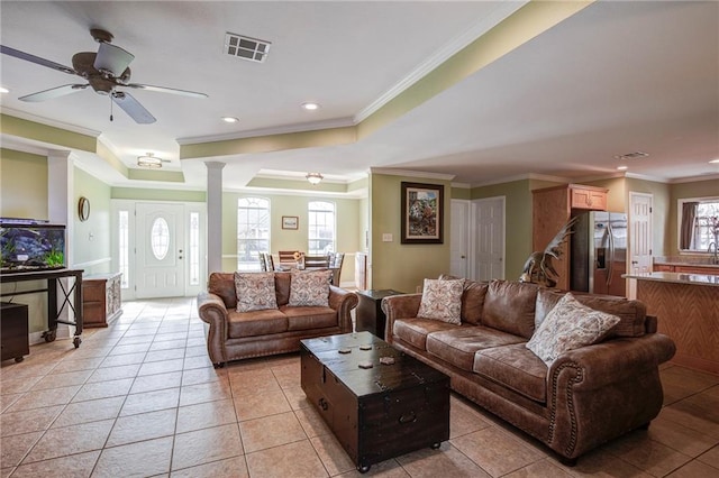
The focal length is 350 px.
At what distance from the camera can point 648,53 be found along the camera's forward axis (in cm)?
210

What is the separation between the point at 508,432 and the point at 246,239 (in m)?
7.00

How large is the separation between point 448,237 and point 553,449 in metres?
4.60

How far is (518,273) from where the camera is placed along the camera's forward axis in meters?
6.43

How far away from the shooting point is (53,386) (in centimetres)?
308

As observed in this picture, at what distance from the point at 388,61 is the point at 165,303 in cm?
630

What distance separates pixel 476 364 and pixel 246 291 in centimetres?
266

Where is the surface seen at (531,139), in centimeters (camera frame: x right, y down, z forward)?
(199, -115, 402)

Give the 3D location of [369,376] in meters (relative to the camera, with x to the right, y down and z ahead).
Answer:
(0.06, 0.88, 2.23)

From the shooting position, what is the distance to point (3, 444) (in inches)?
87.5

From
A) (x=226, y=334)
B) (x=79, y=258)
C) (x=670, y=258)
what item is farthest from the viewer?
(x=670, y=258)

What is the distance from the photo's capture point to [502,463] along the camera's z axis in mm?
2062

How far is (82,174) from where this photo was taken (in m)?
5.45

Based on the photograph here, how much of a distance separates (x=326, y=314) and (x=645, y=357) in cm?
286

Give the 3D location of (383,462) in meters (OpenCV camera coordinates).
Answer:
(0.15, 1.35, 2.10)

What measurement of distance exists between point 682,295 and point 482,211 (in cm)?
403

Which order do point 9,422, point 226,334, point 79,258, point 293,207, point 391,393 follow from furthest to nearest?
point 293,207, point 79,258, point 226,334, point 9,422, point 391,393

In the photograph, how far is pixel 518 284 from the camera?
10.8ft

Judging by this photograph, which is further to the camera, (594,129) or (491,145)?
(491,145)

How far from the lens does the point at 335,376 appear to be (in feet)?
7.39

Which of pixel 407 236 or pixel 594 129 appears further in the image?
pixel 407 236

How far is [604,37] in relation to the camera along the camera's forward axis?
6.28ft
